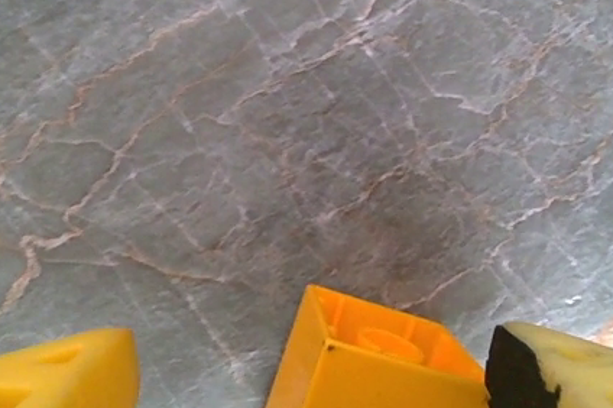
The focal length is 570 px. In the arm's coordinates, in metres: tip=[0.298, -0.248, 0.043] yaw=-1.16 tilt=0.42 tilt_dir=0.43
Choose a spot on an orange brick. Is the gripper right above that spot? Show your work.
Orange brick: at (370, 404)
Where the gripper would land: (305, 352)
Error right in the picture ~ 0.010 m
Error up in the picture ~ -0.007 m
Picture right, in the arm's axes = (cos(yaw), sin(yaw)) = (cos(-1.16), sin(-1.16)) = (0.399, -0.917)
Picture up, in the arm's axes = (-sin(yaw), cos(yaw)) = (0.917, 0.399)
Move = error right * picture right + error up * picture up = 0.010 * (0.399, -0.917) + (-0.007) * (0.917, 0.399) = (-0.002, -0.012) m
Target = tip + move = (0.298, -0.248) + (-0.002, -0.012) = (0.296, -0.260) m
Length of the move = sqrt((-0.002)**2 + (-0.012)**2) = 0.012 m
Lined up (within 0.02 m)? 0.012 < 0.02, so yes
